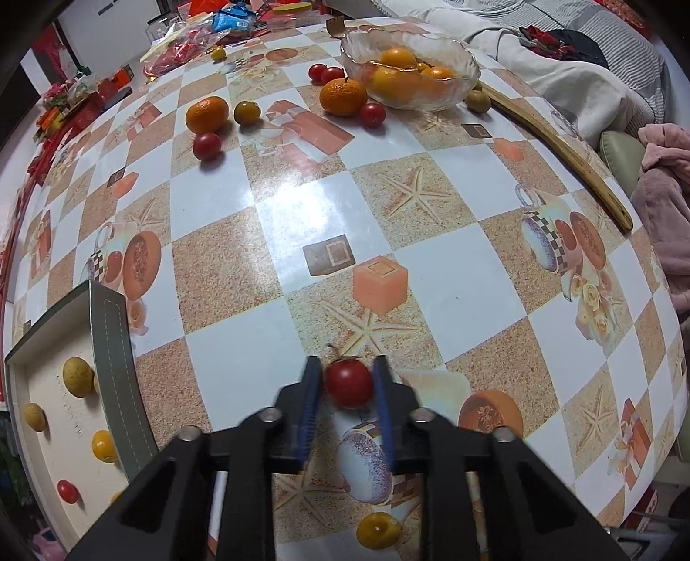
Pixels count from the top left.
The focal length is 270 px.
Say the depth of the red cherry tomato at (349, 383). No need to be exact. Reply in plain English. 109 mm or so.
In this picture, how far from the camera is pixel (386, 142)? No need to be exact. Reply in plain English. 178 mm, roughly.
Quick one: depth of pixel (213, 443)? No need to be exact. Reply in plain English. 65 mm, roughly.
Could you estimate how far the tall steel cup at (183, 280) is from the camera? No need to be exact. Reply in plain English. The camera can't see the tall steel cup from here.
